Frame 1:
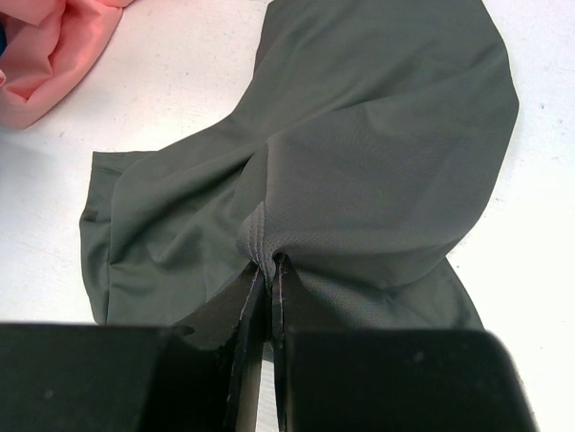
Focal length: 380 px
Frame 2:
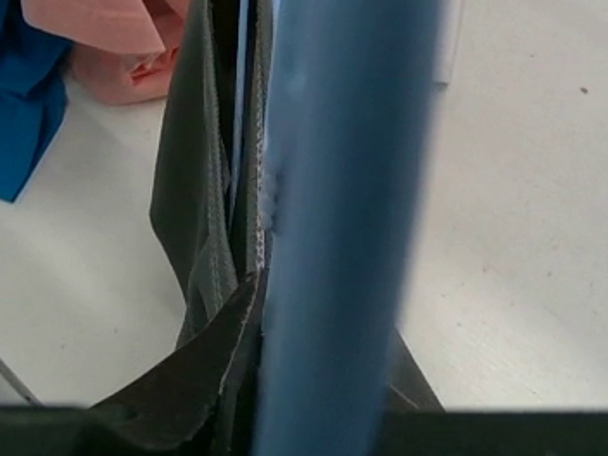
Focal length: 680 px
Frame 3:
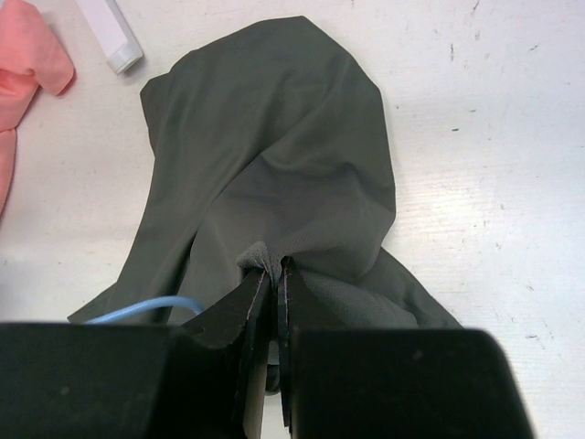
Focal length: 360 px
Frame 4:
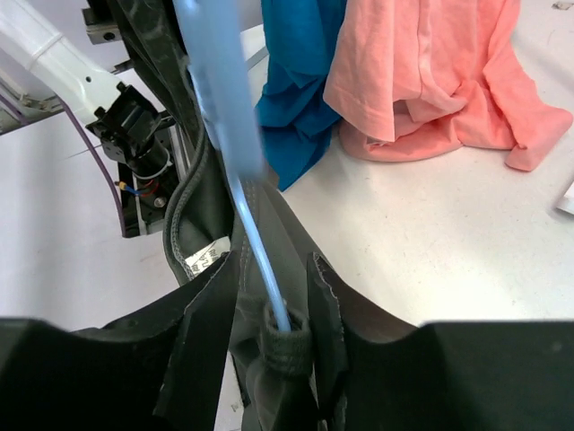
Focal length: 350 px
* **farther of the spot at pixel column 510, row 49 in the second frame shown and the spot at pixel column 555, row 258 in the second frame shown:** The spot at pixel column 510, row 49 in the second frame shown.
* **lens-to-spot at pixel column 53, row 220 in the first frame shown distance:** 0.345 m.
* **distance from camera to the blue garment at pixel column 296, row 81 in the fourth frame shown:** 0.409 m.
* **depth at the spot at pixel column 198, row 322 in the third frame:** 0.081 m.
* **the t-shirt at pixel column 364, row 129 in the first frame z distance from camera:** 0.264 m.
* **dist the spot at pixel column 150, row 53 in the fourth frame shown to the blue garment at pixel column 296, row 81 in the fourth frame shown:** 0.274 m.
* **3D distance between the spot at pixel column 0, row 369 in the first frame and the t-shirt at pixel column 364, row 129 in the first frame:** 0.257 m.
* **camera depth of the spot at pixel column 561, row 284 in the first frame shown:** 0.252 m.
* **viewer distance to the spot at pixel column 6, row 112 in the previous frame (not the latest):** 0.371 m.
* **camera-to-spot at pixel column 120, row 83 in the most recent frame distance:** 0.452 m.
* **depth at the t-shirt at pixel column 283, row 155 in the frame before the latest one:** 0.274 m.
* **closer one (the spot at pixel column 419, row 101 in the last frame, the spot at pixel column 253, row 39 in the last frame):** The spot at pixel column 419, row 101 in the last frame.
